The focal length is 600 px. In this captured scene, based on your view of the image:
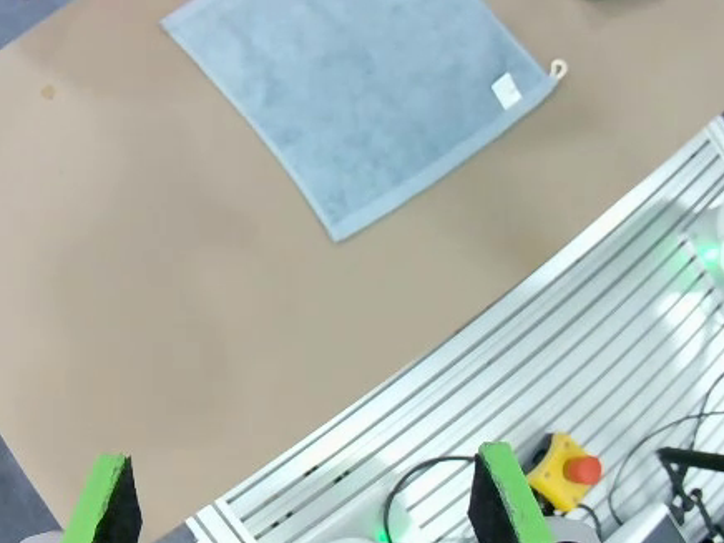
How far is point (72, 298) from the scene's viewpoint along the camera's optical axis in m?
0.596

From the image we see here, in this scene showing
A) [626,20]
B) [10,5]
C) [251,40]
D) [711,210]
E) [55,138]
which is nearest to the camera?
[55,138]

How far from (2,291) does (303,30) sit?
459 mm

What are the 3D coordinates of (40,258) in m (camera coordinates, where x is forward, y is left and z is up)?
(0.597, 0.352, 0.018)

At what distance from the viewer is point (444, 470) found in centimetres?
75.5

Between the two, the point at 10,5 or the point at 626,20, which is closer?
the point at 626,20

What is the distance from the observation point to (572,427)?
2.590 ft

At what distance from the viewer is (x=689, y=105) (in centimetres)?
73.6

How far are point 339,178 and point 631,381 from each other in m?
0.517

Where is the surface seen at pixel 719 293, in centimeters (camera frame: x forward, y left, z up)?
(84.4, -57.2, -2.7)

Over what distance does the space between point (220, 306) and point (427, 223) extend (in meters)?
0.241

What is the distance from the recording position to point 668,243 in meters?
0.850

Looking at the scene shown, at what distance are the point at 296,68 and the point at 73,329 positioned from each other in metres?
0.384

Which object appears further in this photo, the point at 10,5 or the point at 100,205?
the point at 10,5

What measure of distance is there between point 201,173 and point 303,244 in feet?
0.447

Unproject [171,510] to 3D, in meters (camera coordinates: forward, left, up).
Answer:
(0.577, 0.197, -0.251)

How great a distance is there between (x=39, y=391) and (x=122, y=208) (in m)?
0.221

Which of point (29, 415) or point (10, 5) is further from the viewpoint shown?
point (10, 5)

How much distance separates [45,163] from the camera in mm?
613

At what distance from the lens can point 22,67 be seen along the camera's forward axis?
626 millimetres

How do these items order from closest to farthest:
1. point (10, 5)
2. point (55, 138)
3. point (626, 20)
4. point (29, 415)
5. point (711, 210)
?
point (29, 415), point (55, 138), point (626, 20), point (711, 210), point (10, 5)

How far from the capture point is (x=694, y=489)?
2.491 ft

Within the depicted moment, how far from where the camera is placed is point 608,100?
716 millimetres
